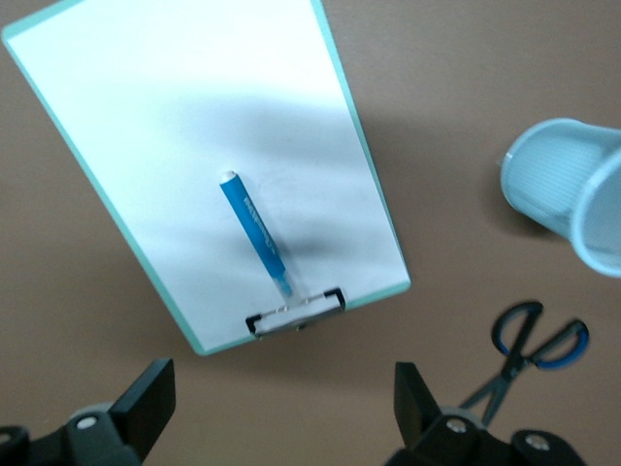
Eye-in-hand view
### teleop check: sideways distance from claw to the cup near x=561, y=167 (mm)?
Looks like 175 millimeters right.

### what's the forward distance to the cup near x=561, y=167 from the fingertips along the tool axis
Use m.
0.090 meters more.

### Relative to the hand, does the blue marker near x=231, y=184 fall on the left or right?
Left, I think.

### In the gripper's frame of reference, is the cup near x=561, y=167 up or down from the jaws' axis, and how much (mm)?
The gripper should go 94 millimeters up.

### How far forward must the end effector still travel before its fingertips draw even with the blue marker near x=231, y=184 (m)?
The blue marker near x=231, y=184: 0.146 meters.

